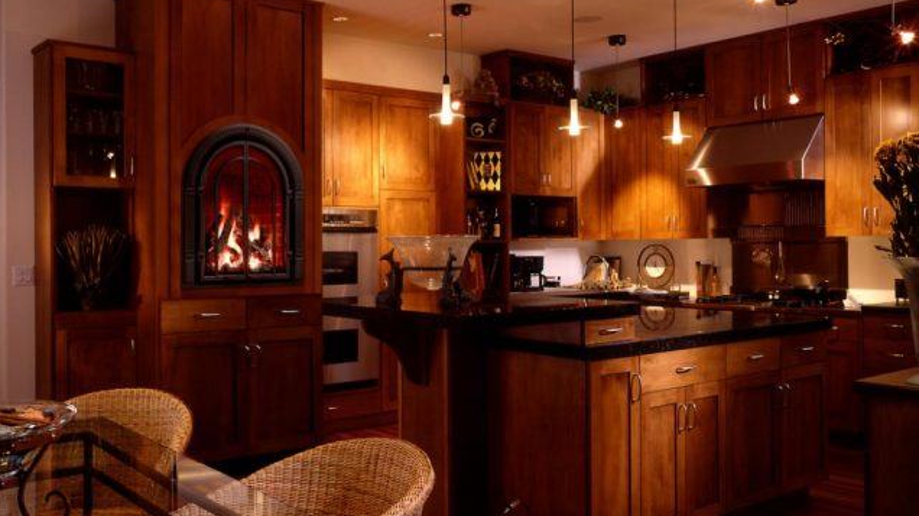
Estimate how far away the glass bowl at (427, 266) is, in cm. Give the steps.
Endpoints: (389, 240), (477, 239)
Actual size ≈ 38.8 cm
Apparent size = √((477 - 389)² + (240 - 239)²) = 88 px
Focal length ≈ 880 px
Distance = focal length · actual size / apparent size = 880 · 38.8 / 88 = 388.0 cm
